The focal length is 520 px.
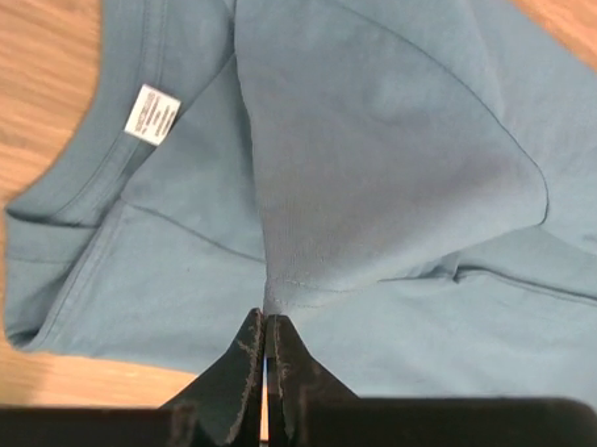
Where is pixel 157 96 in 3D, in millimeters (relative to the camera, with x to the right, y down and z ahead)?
(-71, -64, 262)

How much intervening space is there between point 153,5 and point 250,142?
0.272 ft

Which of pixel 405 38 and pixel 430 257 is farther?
pixel 430 257

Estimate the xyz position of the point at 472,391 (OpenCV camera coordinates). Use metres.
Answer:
(0.140, 0.135, 0.412)

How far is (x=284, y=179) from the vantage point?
0.292 meters

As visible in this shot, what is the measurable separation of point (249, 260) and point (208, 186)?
54 mm

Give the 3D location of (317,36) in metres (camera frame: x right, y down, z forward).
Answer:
(0.010, -0.100, 0.284)

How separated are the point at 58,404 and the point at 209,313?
0.107 meters

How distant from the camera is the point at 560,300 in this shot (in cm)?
41.5

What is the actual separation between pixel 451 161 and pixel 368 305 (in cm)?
11.0

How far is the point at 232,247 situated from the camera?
30.6 cm

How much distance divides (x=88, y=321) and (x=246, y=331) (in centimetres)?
20.1

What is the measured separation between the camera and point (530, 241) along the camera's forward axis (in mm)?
385

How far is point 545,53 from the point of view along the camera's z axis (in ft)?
1.108

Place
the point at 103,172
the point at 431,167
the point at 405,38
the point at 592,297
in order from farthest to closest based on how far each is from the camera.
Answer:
1. the point at 592,297
2. the point at 431,167
3. the point at 405,38
4. the point at 103,172

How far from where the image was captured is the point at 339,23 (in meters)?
0.286

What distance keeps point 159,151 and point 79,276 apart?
0.082 m

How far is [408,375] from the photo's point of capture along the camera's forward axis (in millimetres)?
387

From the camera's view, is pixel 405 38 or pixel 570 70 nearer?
pixel 405 38

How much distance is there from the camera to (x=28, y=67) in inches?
9.53

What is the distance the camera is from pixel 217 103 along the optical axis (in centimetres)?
27.7

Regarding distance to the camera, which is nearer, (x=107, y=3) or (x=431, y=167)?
(x=107, y=3)

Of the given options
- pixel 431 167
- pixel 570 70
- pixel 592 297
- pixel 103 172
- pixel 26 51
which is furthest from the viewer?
pixel 592 297
